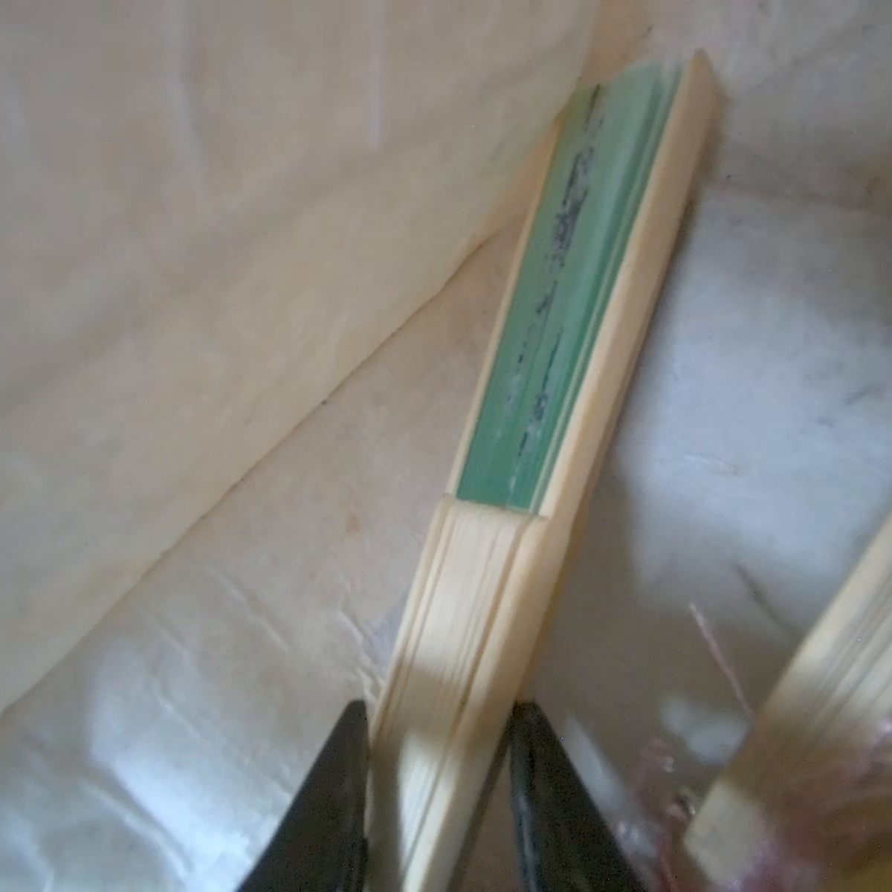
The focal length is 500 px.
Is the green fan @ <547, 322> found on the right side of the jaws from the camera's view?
yes
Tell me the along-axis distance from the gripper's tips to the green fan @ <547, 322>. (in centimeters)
3.9 centimetres
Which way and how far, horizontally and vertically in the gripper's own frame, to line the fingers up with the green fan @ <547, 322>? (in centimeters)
1.8 centimetres right and 6.3 centimetres up
